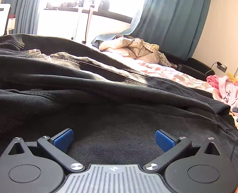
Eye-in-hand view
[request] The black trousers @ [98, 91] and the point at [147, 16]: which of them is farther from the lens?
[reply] point at [147, 16]
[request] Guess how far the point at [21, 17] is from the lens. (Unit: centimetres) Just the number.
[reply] 100.9
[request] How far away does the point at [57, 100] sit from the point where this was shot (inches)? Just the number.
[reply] 6.3
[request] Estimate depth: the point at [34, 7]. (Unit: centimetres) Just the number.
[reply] 99.9
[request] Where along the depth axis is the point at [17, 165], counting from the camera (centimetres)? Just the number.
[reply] 4.5
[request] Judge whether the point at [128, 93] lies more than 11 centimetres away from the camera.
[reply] Yes
